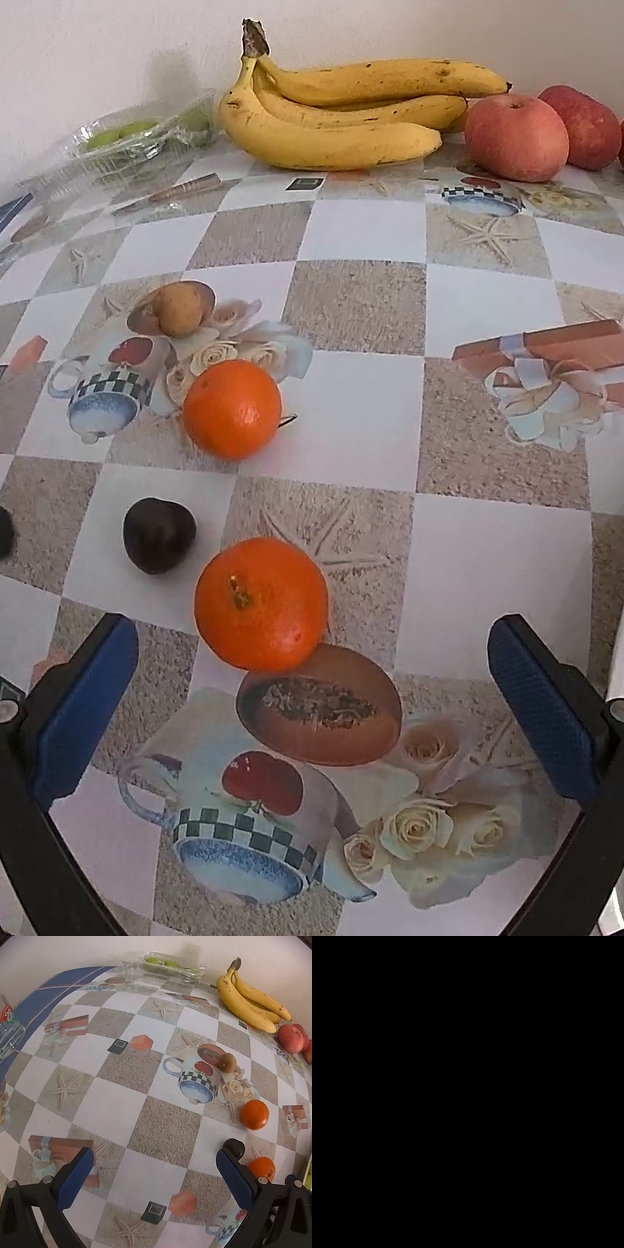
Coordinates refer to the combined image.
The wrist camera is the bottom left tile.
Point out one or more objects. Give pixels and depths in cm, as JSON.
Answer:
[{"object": "plum", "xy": [234, 1147], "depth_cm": 13.0}]

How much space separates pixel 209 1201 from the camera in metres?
0.119

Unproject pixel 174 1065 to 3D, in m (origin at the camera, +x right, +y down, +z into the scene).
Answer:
(0.022, -0.033, 0.181)

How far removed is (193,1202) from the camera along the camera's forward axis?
11.8 cm

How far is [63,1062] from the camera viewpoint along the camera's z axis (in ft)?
0.557

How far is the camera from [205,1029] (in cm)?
21.4

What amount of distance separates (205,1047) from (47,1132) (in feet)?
0.772

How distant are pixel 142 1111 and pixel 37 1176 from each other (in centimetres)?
15.2

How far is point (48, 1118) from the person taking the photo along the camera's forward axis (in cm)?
13.8

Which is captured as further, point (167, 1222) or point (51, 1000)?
point (51, 1000)

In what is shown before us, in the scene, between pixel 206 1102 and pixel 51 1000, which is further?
pixel 51 1000

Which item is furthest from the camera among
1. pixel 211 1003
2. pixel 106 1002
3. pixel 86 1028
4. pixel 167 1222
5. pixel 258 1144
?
pixel 211 1003

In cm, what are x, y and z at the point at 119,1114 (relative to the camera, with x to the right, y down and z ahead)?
(-3.8, 2.3, 15.0)

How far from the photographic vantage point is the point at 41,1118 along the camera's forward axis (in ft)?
0.449

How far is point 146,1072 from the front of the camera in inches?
6.84

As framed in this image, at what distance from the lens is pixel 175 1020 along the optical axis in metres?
0.215

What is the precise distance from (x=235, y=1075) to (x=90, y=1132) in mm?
199

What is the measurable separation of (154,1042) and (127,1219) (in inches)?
8.49
